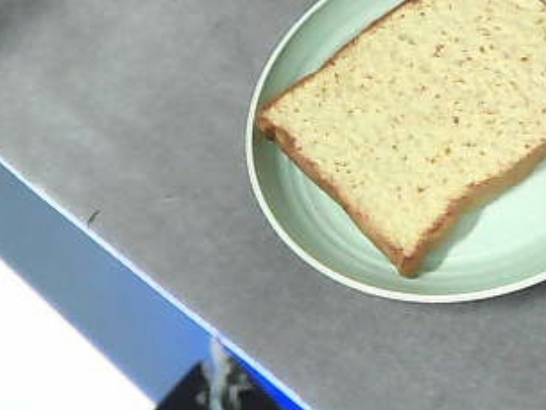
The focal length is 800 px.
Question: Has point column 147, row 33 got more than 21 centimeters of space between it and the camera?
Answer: Yes.

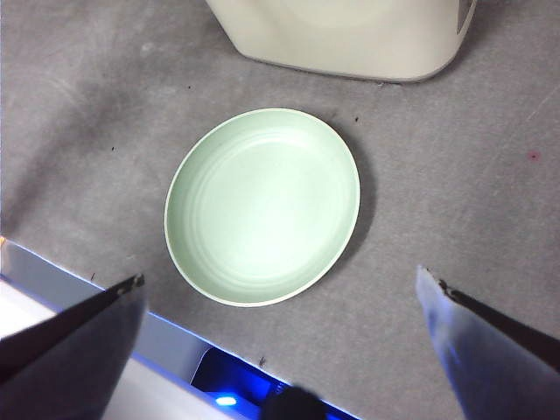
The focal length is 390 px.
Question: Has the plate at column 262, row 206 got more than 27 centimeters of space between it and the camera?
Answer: Yes.

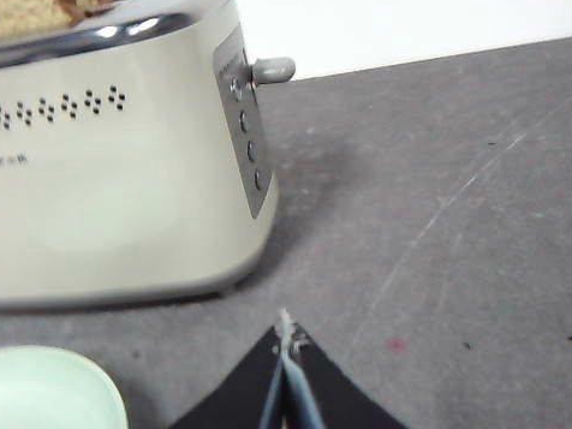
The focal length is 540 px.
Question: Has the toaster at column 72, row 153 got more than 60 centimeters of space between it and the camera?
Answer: No.

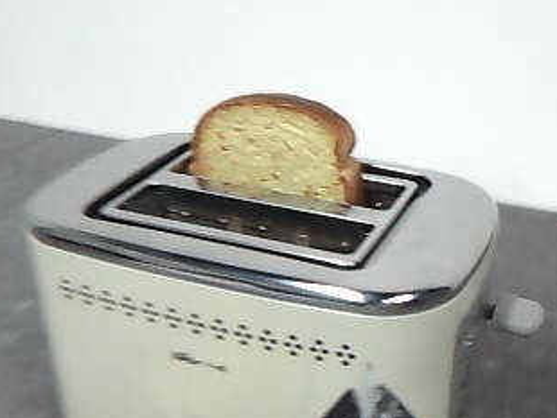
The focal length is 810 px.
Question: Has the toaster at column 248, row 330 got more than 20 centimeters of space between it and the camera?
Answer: Yes.

